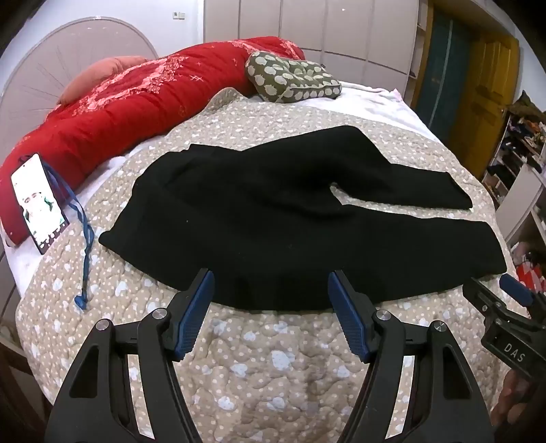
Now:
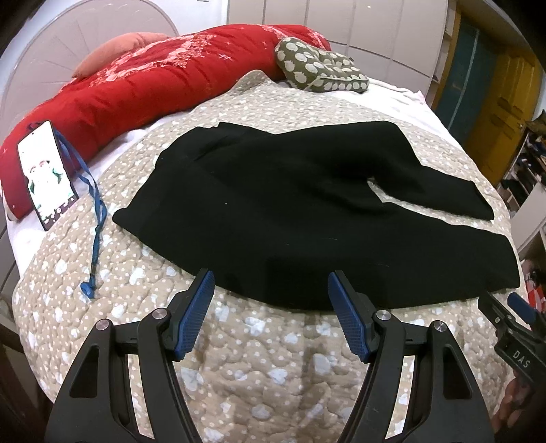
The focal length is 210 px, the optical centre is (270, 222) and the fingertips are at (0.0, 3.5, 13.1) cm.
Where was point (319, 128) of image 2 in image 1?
[284, 140]
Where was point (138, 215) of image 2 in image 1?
[120, 237]
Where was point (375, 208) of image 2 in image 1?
[336, 212]
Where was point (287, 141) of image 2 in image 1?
[251, 157]
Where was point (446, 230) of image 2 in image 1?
[418, 225]
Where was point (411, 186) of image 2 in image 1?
[379, 186]
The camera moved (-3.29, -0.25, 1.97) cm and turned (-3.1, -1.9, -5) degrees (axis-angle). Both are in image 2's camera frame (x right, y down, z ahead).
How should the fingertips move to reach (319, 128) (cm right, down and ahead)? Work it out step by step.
In image 1: (284, 140)
Lens distortion: too large to triangulate
Depth by eye ≈ 21.5 cm
Right of the camera ≈ 5.5 cm
Down from the camera ≈ -10.6 cm
From the fingertips = (right, down, depth) - fingertips = (5.5, -10.6, 21.5) - (0.0, 3.5, 13.1) = (5.5, -14.1, 8.4) cm
Would closing now pinch that exact spot? no
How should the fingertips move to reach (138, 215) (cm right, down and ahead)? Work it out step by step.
In image 1: (120, 237)
Lens distortion: too large to triangulate
Depth by eye ≈ 17.6 cm
Right of the camera ≈ -12.9 cm
Down from the camera ≈ -0.7 cm
From the fingertips = (right, down, depth) - fingertips = (-12.9, -0.7, 17.6) - (0.0, 3.5, 13.1) = (-12.9, -4.2, 4.5) cm
Would closing now pinch that exact spot? no
